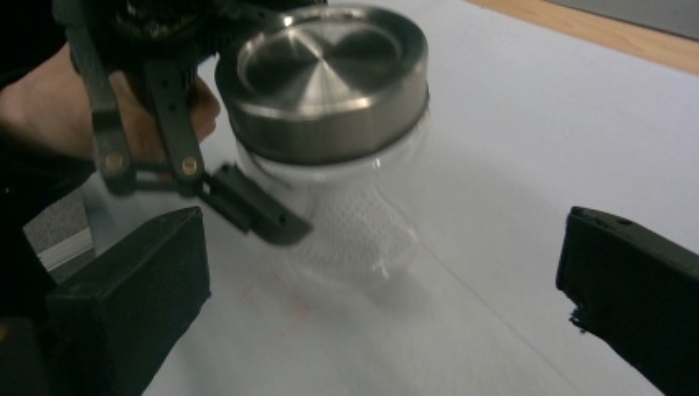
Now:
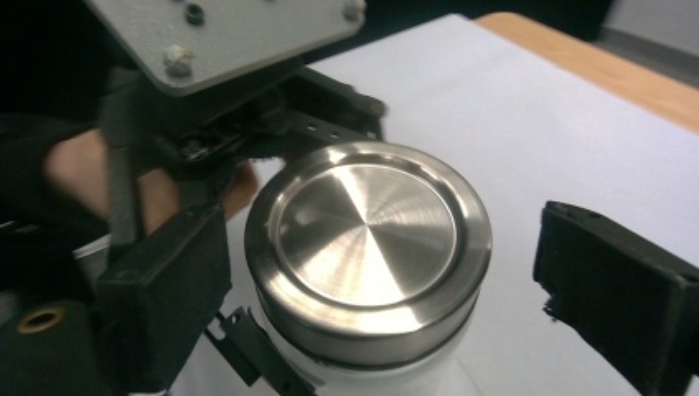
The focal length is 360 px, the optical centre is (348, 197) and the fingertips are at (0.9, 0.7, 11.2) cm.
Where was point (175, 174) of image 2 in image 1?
[140, 58]
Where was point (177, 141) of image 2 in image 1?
[135, 20]
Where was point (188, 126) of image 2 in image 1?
[144, 5]
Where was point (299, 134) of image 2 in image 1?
[250, 22]
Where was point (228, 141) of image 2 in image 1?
[185, 21]
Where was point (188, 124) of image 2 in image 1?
[144, 4]
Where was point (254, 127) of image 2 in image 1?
[208, 9]
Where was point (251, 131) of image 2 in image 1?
[206, 12]
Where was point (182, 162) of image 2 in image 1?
[146, 40]
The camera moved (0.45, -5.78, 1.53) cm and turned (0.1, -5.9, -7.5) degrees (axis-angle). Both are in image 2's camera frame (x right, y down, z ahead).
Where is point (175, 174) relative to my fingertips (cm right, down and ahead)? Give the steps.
Same point in image 1: (140, 58)
Lens distortion: small
With the camera's turn undone = (140, 58) rotated by (-0.1, 5.9, 7.5) degrees = (205, 43)
Disparity in y = 43 - 174 = -131 px
Pixels from centre = 43 - 197 = -154 px
Depth = (focal length * move down - pixels from centre * move ahead) / disparity = (360 * (-5.78) - (-154) * 1.53) / (-131) = (-2080.8 - (-235.62)) / (-131) = -1845.18 / (-131) = 14.1 cm
Right of the camera = (x - centre x) * depth / focal length = (175 - 348) * 14.1 / 360 = -6.8 cm
Down from the camera = (y - centre y) * depth / focal length = (174 - 197) * 14.1 / 360 = -0.9 cm
From the fingertips = (right, down, depth) - fingertips = (-6.8, -0.9, 14.1) - (0.9, 0.7, 11.2) = (-7.7, -1.6, 2.9) cm
Would the fingertips close on that exact spot? no
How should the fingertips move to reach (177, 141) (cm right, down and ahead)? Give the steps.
Same point in image 1: (135, 20)
Lens distortion: small
With the camera's turn undone = (135, 20) rotated by (-0.1, 5.9, 7.5) degrees = (205, 7)
Disparity in y = 7 - 141 = -134 px
Pixels from centre = 7 - 197 = -190 px
Depth = (focal length * move down - pixels from centre * move ahead) / disparity = (360 * (-5.78) - (-190) * 1.53) / (-134) = (-2080.8 - (-290.7)) / (-134) = -1790.1 / (-134) = 13.4 cm
Right of the camera = (x - centre x) * depth / focal length = (177 - 348) * 13.4 / 360 = -6.4 cm
Down from the camera = (y - centre y) * depth / focal length = (141 - 197) * 13.4 / 360 = -2.1 cm
From the fingertips = (right, down, depth) - fingertips = (-6.4, -2.1, 13.4) - (0.9, 0.7, 11.2) = (-7.3, -2.8, 2.2) cm
Would the fingertips close on that exact spot? no
